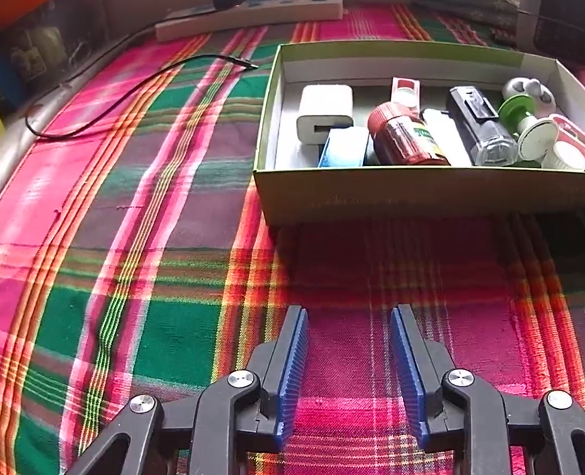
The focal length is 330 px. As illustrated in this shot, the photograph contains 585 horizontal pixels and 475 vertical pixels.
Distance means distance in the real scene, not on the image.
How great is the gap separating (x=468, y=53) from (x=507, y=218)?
0.497 ft

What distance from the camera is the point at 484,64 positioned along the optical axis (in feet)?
0.692

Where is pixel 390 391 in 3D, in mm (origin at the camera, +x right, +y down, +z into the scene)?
(35, 58, 110)

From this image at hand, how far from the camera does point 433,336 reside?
0.395 feet

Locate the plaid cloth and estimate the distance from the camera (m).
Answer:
(131, 295), 0.149 m

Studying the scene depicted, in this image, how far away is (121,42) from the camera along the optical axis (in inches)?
15.19

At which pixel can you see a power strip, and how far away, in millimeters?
(250,14), 356 millimeters

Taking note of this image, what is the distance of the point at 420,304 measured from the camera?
0.129 metres

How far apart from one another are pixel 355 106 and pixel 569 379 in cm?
20.9

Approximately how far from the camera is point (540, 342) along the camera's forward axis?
0.109 m

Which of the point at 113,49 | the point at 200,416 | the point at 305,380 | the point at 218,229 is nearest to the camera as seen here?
the point at 200,416

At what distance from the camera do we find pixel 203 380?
122 millimetres

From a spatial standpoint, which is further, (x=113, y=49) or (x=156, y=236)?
(x=113, y=49)

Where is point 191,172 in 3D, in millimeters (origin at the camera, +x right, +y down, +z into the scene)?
(-62, -38, 193)

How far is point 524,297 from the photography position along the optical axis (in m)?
0.122

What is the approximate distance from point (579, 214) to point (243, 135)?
0.722ft

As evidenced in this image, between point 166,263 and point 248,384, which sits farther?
point 166,263

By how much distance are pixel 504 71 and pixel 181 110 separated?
27.0 centimetres

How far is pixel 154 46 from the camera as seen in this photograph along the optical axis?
37.7 cm

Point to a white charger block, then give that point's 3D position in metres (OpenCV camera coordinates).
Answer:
[324, 112], at (0.017, -0.070, 0.177)

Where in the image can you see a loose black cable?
(128, 93)
